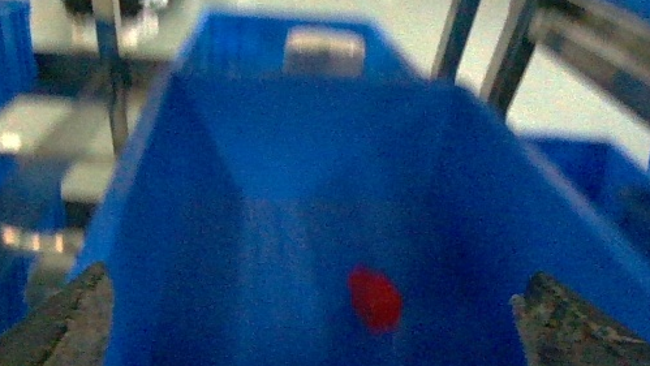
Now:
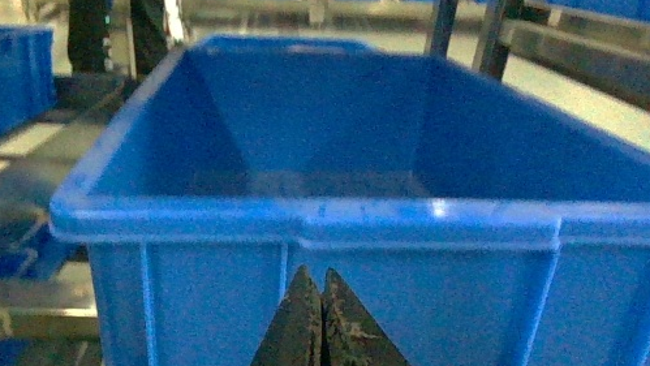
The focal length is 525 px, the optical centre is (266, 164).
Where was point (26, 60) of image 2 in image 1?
[0, 44]
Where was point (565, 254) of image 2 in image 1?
out of view
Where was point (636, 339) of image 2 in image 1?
out of view
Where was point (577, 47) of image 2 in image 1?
[617, 64]
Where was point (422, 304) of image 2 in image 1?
out of view
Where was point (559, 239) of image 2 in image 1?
out of view
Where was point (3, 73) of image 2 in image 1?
out of view
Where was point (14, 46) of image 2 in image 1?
out of view
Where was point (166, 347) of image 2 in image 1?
out of view
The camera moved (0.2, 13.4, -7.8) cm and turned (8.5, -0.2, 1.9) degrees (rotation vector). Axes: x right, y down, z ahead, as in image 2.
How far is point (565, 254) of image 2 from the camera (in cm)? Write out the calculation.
In image 1: out of view, so can't triangulate
Estimated depth ≈ 25.7 cm
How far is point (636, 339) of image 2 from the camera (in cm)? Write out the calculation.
In image 1: out of view, so can't triangulate
Estimated depth ≈ 28.5 cm
